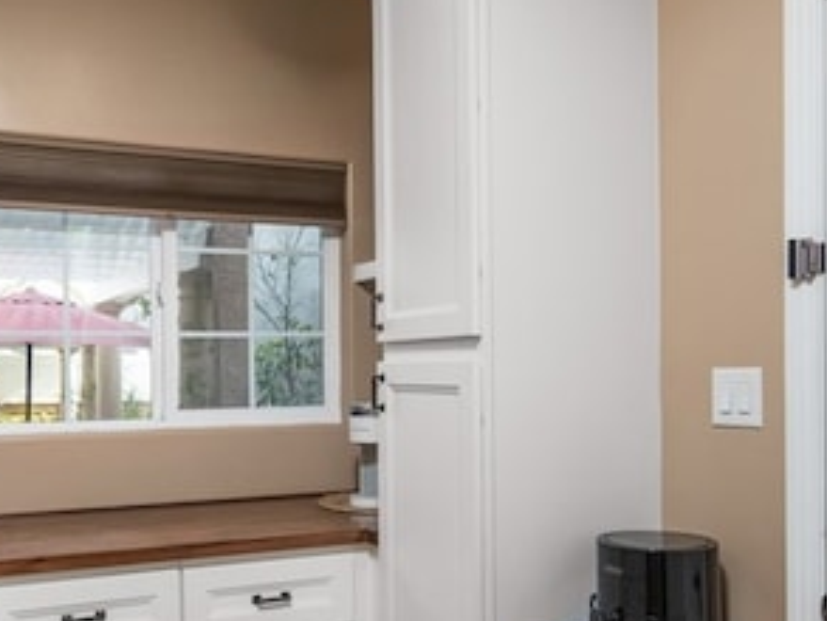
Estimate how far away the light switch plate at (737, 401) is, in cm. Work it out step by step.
Edges: (737, 367), (737, 428)
Real size ≈ 12.7 cm
Apparent size = 428 - 367 = 61 px
Focal length ≈ 920 px
Depth = focal length · real size / apparent size = 920 · 12.7 / 61 = 191.5 cm
